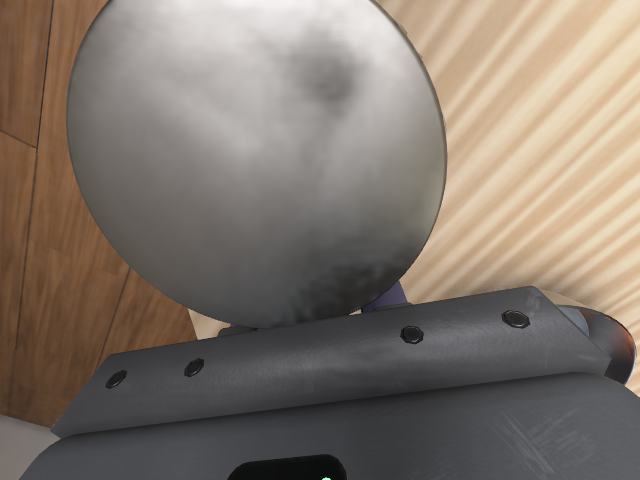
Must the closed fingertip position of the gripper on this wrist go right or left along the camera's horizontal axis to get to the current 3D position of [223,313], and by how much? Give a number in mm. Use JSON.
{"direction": "left", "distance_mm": 25}

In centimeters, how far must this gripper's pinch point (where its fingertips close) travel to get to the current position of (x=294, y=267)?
9.3

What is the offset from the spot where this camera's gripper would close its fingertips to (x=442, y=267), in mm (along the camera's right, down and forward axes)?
(103, 26, 73)

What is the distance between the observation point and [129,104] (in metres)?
0.046

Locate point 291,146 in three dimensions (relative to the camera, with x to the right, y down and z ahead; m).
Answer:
(-0.005, -0.017, 0.048)

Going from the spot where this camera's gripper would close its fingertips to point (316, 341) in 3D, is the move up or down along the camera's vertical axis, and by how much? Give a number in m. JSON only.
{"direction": "down", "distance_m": 0.026}

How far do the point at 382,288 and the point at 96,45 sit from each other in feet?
0.224

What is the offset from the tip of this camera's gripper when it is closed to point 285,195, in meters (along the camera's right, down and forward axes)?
(-0.008, -0.006, -0.100)

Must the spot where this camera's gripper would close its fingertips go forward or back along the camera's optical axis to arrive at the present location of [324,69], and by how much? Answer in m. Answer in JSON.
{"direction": "back", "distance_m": 0.110}

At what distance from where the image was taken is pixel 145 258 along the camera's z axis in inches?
2.36

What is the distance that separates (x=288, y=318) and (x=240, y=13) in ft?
0.199

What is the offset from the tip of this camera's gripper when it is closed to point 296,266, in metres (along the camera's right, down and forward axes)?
(-0.006, 0.009, -0.092)

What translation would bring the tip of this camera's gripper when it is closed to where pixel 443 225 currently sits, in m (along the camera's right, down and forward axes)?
(0.095, -0.008, 0.055)

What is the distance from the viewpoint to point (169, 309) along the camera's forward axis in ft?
4.089

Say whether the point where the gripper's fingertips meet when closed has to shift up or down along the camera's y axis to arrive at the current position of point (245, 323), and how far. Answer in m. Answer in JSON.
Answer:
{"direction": "down", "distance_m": 0.025}

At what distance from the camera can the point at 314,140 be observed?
1.88 inches

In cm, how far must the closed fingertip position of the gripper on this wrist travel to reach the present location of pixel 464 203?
11.9

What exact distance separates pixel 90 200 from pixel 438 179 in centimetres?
6.9

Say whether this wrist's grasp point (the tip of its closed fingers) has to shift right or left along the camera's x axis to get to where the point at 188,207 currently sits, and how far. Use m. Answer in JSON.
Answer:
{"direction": "left", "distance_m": 0.027}

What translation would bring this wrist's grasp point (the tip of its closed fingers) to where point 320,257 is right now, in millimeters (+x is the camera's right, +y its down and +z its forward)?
(-1, 7, -94)
